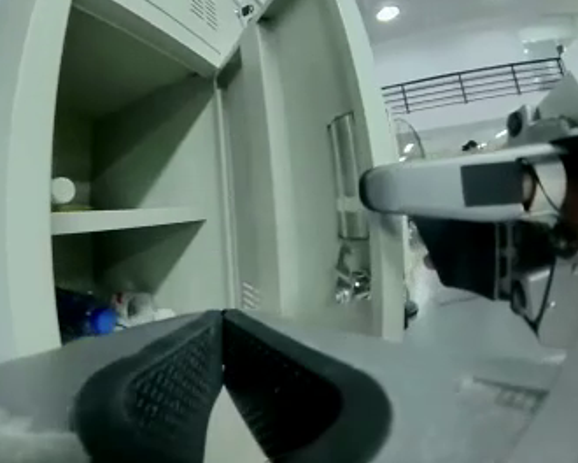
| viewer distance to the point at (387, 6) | 416.8 centimetres |
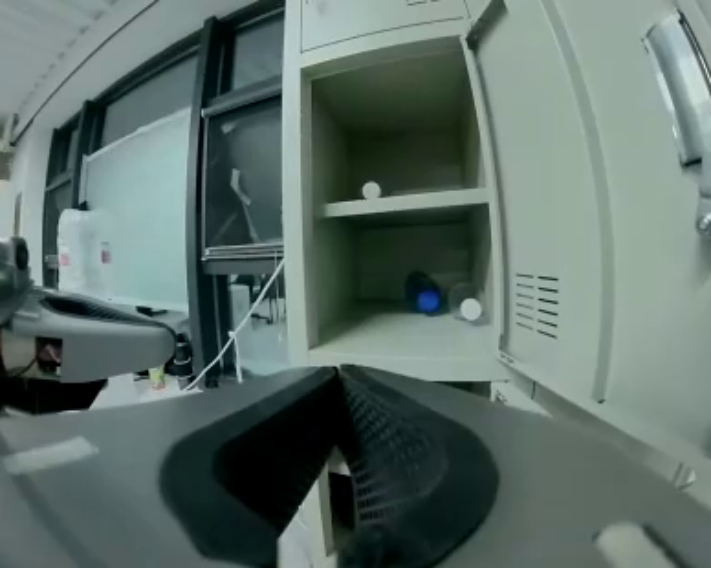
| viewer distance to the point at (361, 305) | 68.0 centimetres |
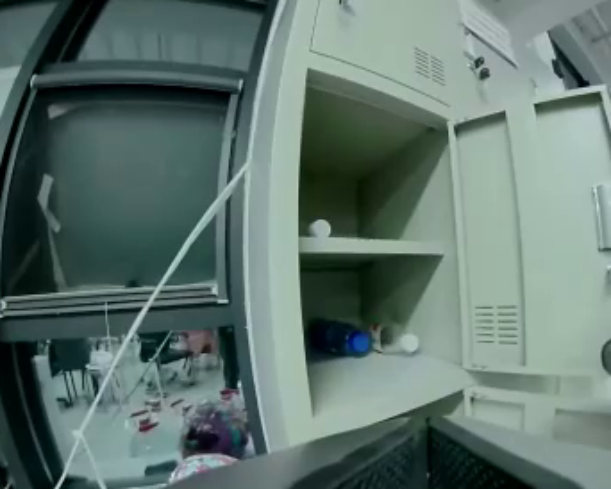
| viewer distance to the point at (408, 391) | 29.4 centimetres |
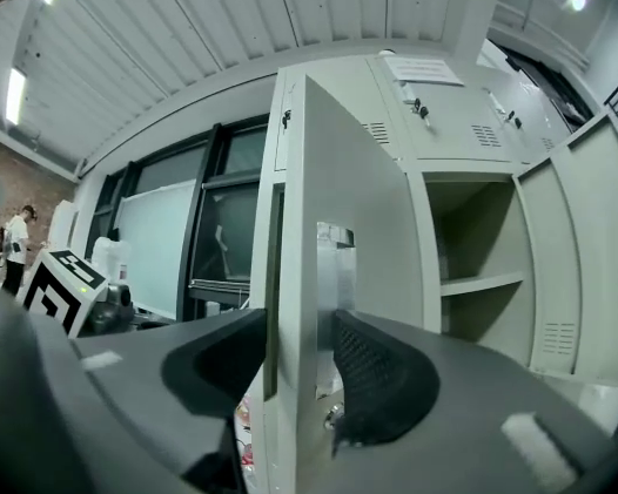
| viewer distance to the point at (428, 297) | 25.1 centimetres |
